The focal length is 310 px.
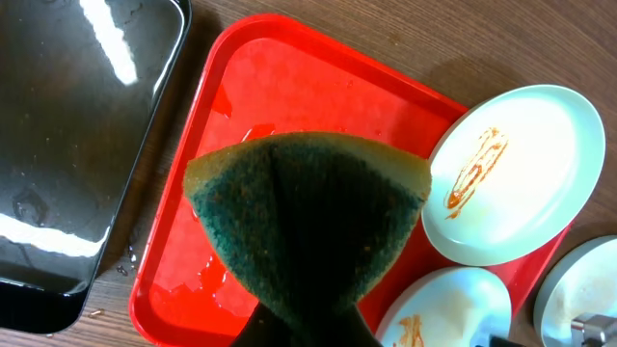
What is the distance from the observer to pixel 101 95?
228 millimetres

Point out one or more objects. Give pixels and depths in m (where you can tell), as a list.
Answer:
- black metal pan [67, 145]: 0.231 m
- green sponge [309, 222]

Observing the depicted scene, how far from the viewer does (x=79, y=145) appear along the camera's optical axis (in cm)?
23.3

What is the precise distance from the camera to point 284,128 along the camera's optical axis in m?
0.262

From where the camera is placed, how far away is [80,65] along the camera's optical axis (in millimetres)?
220

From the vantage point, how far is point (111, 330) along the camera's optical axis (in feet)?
0.930

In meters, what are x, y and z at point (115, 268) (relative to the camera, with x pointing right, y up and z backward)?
(-0.167, -0.081, -0.267)

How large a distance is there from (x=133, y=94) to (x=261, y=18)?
11.0 centimetres

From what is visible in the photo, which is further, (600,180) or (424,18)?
(600,180)

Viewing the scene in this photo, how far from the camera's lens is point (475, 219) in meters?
0.320

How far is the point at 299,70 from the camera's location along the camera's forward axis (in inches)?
9.89

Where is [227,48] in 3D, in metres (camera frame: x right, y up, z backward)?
(-0.060, 0.092, -0.229)

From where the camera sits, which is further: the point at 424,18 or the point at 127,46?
the point at 424,18

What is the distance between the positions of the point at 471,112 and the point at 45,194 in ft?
1.128

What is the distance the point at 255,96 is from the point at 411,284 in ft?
0.813

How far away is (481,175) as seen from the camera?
30.2 cm

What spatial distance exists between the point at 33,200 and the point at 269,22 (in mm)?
224

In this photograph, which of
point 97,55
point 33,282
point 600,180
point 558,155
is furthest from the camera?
point 600,180
